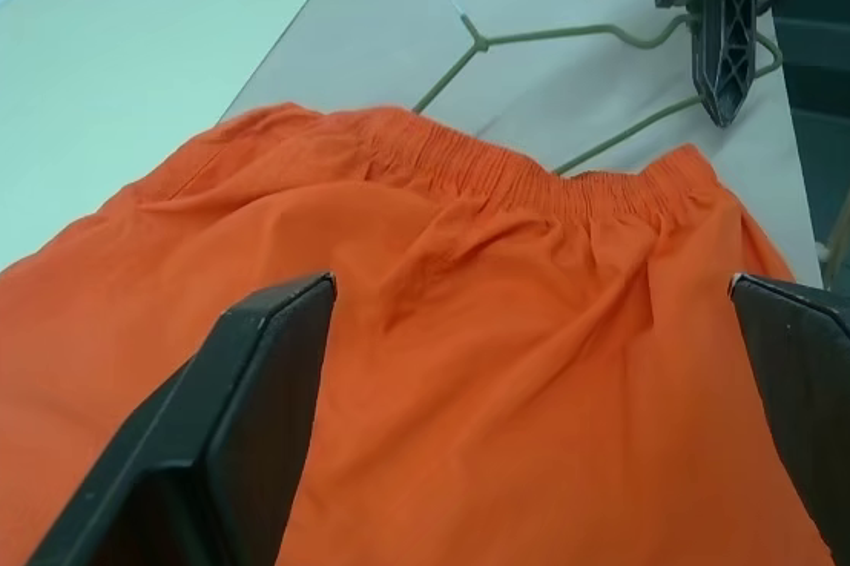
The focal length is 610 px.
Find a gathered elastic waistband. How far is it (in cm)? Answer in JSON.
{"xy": [457, 161], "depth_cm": 32.9}
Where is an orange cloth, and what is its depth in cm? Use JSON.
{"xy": [540, 424], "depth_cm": 24.5}
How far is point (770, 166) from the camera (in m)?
0.337
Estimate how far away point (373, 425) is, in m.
0.249
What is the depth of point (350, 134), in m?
0.345
